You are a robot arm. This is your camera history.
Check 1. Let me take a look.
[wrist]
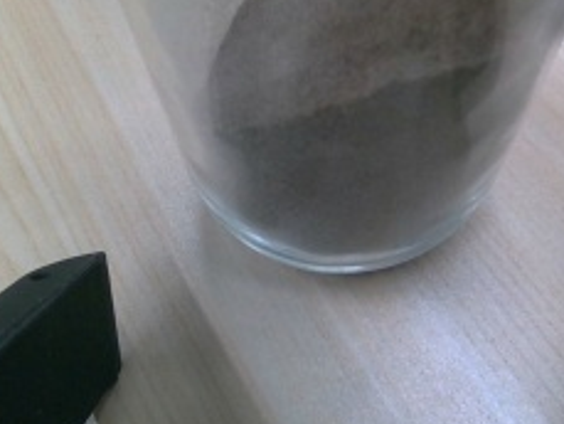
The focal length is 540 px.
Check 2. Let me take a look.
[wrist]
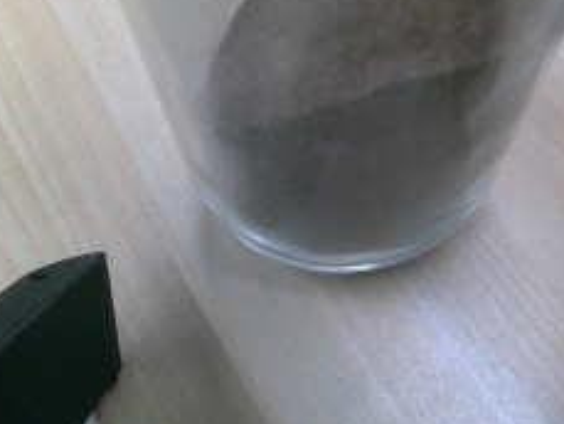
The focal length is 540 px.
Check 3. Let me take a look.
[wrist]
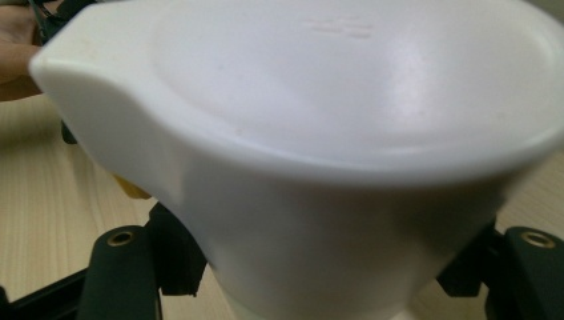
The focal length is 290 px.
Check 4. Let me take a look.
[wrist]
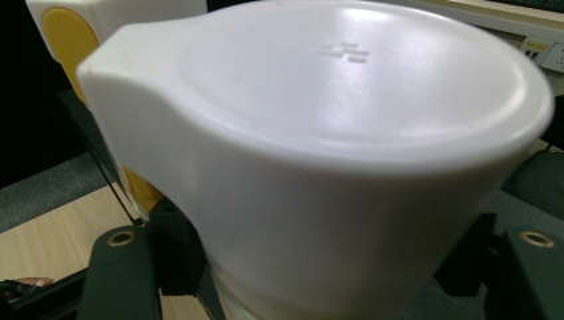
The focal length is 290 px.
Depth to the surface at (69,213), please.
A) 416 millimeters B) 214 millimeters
A
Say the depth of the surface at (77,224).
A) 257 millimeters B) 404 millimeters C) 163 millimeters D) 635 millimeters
B
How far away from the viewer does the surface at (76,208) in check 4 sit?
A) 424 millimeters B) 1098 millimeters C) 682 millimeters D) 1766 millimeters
A
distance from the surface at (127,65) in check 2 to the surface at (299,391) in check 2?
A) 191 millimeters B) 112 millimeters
B
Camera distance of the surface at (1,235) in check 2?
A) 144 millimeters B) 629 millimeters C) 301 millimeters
A
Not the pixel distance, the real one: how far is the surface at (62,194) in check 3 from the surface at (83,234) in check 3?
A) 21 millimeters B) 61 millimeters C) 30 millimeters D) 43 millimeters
D
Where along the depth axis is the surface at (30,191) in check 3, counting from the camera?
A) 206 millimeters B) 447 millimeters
A
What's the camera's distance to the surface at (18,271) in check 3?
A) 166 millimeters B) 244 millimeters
A
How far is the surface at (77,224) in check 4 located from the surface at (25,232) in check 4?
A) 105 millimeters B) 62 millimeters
B
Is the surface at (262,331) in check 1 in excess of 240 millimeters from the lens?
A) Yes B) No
B
